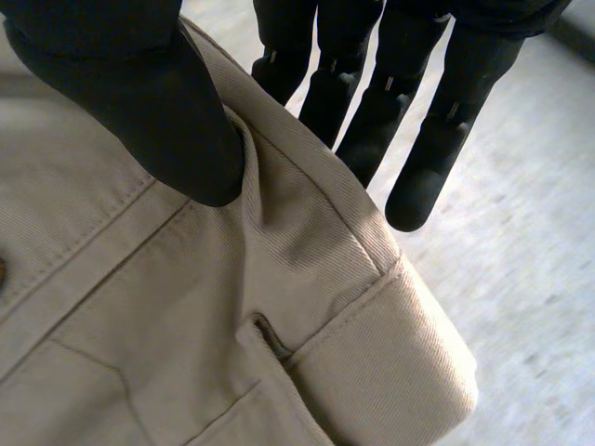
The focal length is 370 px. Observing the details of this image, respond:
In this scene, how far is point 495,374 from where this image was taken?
0.54m

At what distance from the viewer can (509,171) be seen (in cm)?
73.7

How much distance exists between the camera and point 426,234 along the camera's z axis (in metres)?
0.64

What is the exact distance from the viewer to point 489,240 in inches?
25.71

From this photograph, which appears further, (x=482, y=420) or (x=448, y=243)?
(x=448, y=243)

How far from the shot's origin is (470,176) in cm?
71.8

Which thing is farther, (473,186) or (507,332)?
(473,186)

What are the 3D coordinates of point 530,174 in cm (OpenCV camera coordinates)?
(48.1, -9.4, 74.0)

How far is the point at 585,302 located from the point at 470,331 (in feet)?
0.81

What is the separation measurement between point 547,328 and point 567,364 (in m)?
0.06

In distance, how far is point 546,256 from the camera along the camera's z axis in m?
0.67

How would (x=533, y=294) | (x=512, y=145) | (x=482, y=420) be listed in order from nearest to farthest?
(x=482, y=420), (x=533, y=294), (x=512, y=145)

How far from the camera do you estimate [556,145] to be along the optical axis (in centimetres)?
78.9

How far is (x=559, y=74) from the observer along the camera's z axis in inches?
35.67

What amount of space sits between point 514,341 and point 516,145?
422 millimetres

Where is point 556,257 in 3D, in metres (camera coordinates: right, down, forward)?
(0.483, 0.070, 0.668)

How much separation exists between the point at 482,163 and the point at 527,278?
24.1 cm

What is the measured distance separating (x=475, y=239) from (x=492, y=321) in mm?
147

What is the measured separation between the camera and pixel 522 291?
621 millimetres

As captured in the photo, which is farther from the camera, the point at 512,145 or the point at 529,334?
the point at 512,145

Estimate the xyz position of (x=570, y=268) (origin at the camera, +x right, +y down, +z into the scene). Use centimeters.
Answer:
(50.6, 8.8, 66.4)

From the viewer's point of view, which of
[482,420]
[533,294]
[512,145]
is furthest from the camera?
[512,145]

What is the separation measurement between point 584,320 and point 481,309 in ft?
0.64
